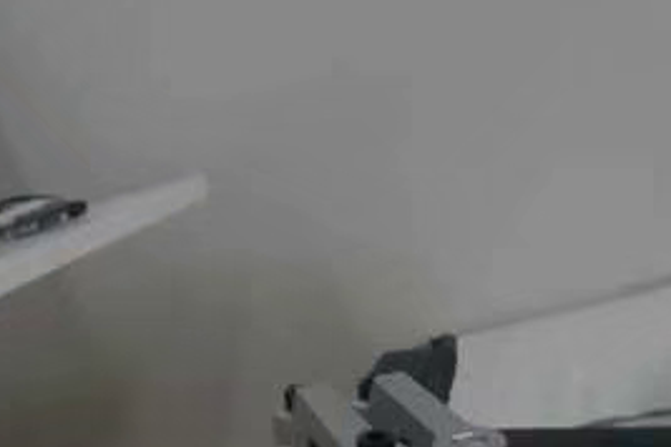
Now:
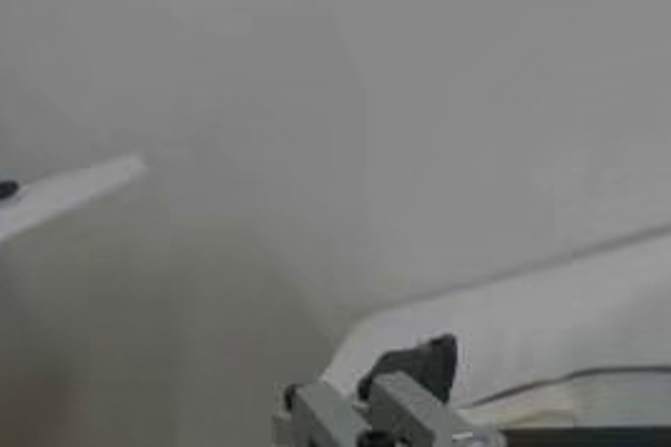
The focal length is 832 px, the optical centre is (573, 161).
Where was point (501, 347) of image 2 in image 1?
[558, 385]
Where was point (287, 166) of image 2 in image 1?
[347, 194]
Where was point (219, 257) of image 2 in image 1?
[277, 283]
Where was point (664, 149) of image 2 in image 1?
out of view
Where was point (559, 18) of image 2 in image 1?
[624, 49]
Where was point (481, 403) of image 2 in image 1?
hidden
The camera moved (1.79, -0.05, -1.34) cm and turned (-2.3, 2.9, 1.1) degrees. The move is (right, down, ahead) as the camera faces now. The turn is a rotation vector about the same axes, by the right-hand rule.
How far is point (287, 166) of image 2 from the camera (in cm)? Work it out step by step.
In image 1: (347, 194)
Lens distortion: small
Corrected for the turn = (347, 194) rotated by (2.3, -2.9, -1.1) degrees = (302, 166)
Disparity in x = 302 − 287 = 15 px
Pixels from centre = 302 − 573 = -271 px
Depth = (focal length × move right − pixels from centre × move ahead) ÷ disparity = (832 × 1.79 − (-271) × (-1.34)) ÷ 15 = (1489.28 − 363.14) ÷ 15 = 1126.14 ÷ 15 = 75.1 cm
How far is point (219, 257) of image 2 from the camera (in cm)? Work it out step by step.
In image 1: (277, 283)
Lens distortion: small
Corrected for the turn = (277, 283) rotated by (2.3, -2.9, -1.1) degrees = (232, 257)
Disparity in x = 232 − 219 = 13 px
Pixels from centre = 232 − 573 = -341 px
Depth = (focal length × move right − pixels from centre × move ahead) ÷ disparity = (832 × 1.79 − (-341) × (-1.34)) ÷ 13 = (1489.28 − 456.94) ÷ 13 = 1032.34 ÷ 13 = 79.4 cm
